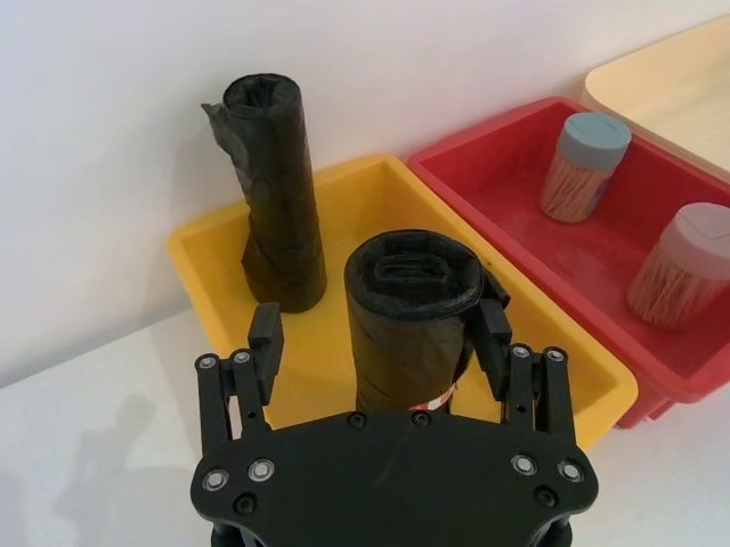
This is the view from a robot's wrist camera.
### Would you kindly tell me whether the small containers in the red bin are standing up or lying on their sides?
They are standing upright.

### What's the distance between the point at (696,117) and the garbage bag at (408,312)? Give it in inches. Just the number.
22.0

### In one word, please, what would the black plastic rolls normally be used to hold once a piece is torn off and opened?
Garbage

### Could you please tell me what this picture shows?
A black robotic gripper is positioned over a yellow bin holding two rolls of black plastic bags, next to a red bin with two containers of toothpicks and part of a cream-coloured tray.

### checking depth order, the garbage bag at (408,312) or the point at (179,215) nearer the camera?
garbage bag at (408,312)

